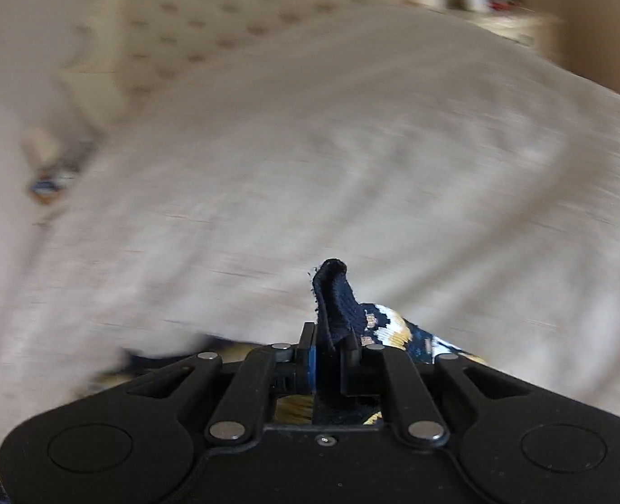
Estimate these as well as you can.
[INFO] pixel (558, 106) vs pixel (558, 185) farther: pixel (558, 106)
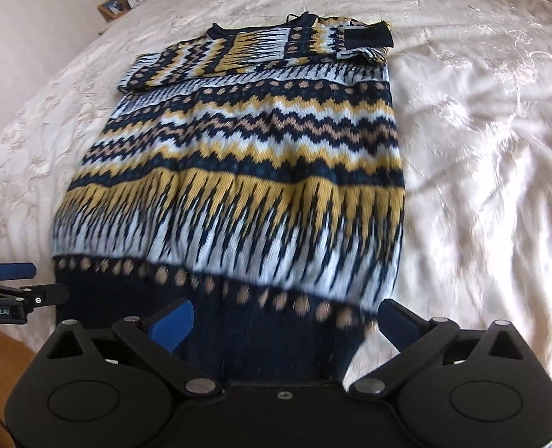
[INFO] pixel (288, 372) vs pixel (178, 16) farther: pixel (178, 16)
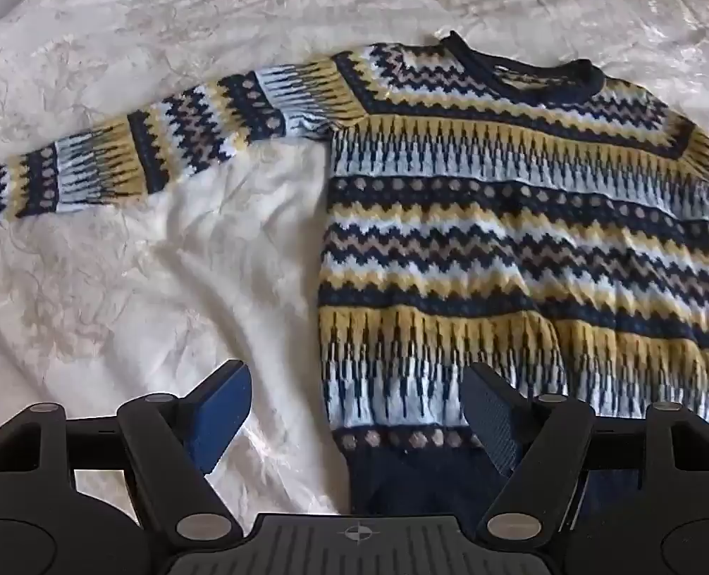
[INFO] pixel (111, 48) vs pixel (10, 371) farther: pixel (111, 48)
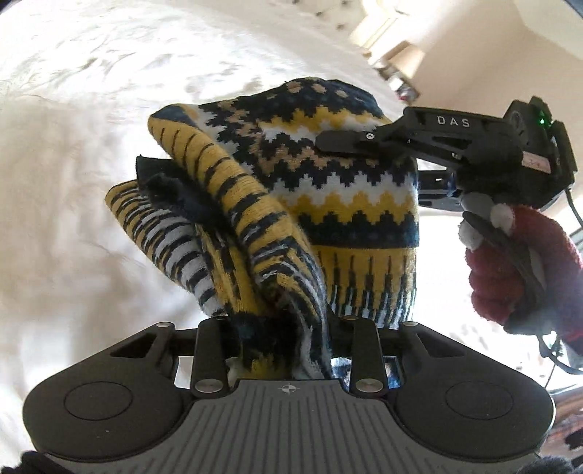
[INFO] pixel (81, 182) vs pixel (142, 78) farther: pixel (142, 78)
